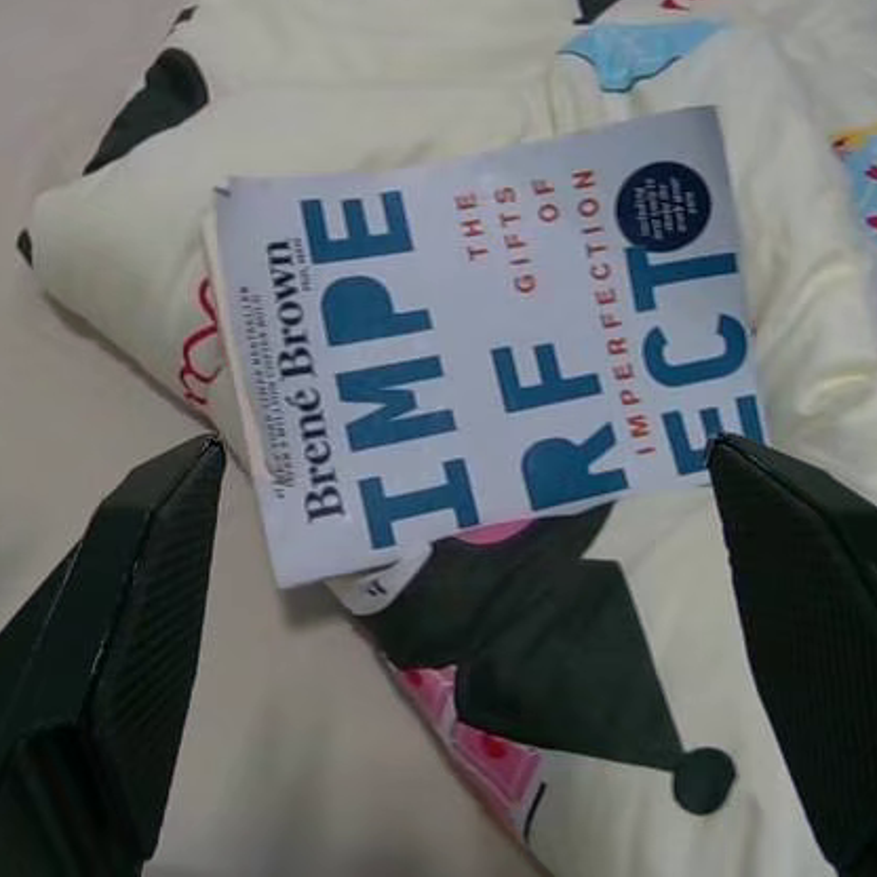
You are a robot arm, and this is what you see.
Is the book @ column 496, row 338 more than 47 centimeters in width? no
